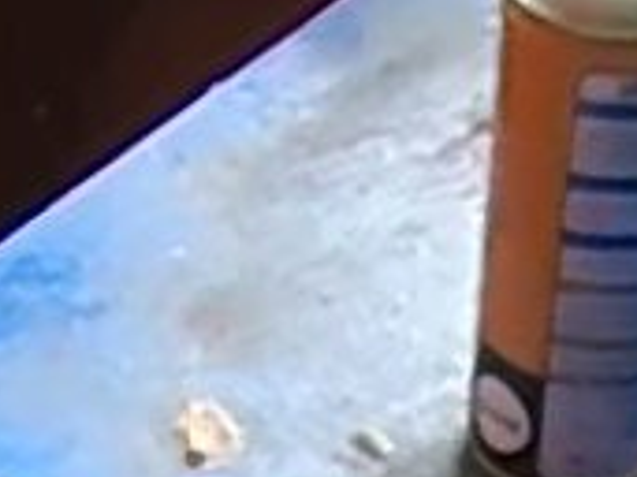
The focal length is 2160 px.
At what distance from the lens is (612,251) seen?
2.020ft

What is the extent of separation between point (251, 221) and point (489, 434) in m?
0.16

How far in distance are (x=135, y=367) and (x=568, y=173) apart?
0.561ft

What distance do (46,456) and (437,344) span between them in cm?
14.4

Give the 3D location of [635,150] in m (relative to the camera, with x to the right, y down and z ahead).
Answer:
(0.086, -0.024, 0.598)

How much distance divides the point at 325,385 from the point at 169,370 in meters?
0.05

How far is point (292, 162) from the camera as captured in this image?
0.82 metres

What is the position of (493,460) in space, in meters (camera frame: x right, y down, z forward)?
(0.053, 0.068, 0.667)

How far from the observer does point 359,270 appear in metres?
0.76

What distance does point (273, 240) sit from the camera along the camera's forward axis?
2.530 feet

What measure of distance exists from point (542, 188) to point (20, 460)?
0.589 feet

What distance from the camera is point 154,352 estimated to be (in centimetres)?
70.6

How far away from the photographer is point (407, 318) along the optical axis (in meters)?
0.74

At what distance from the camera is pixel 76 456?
0.66m

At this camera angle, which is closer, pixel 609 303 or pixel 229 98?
pixel 609 303

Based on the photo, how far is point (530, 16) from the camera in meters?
0.59

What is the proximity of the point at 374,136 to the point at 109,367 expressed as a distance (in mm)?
189

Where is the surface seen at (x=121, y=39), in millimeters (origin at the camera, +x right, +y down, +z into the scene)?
(-143, -144, 1560)

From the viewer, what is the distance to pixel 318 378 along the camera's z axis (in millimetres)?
705

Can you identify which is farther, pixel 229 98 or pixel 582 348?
pixel 229 98
